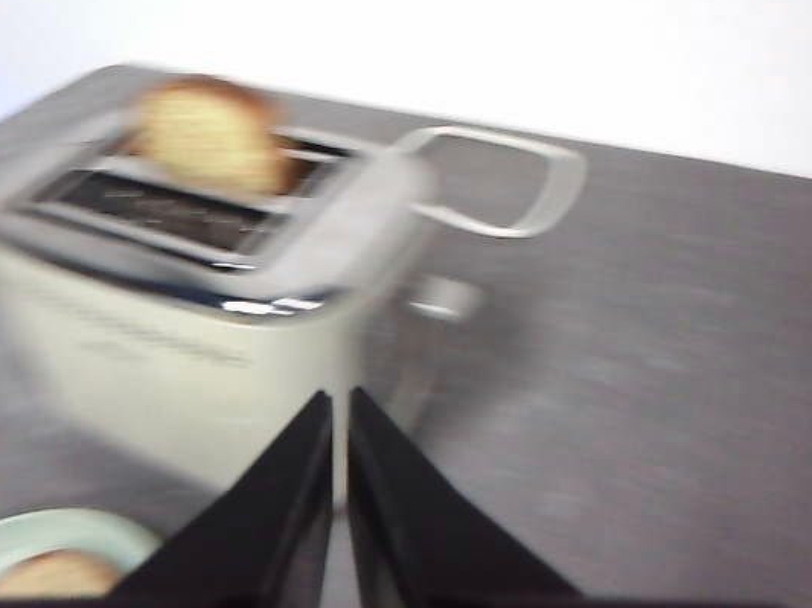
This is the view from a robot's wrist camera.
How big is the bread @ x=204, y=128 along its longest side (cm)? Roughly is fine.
about 9 centimetres

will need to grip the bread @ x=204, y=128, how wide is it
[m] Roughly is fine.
about 0.06 metres

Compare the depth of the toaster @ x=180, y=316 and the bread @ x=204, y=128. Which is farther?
the bread

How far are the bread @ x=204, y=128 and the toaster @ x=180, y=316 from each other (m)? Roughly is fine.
about 0.12 metres

